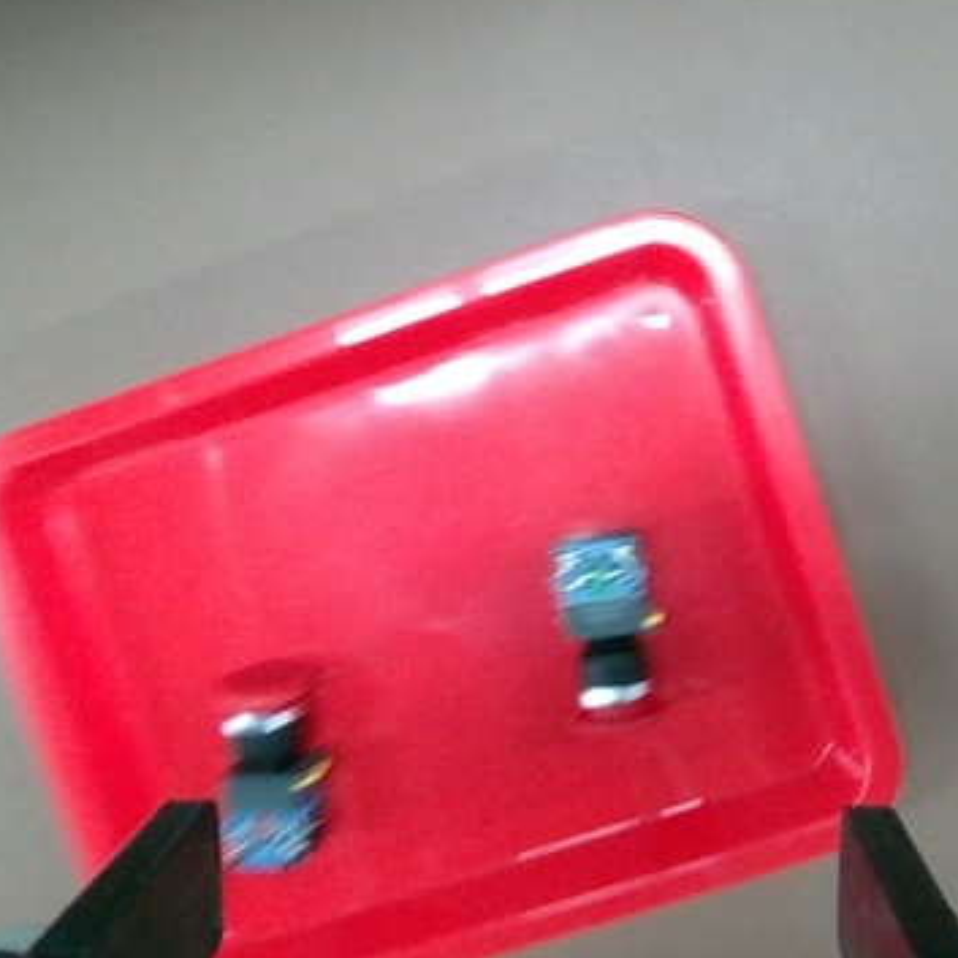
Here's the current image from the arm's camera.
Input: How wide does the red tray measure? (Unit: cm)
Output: 32.9 centimeters.
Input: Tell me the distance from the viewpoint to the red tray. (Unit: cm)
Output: 44.1 centimeters.
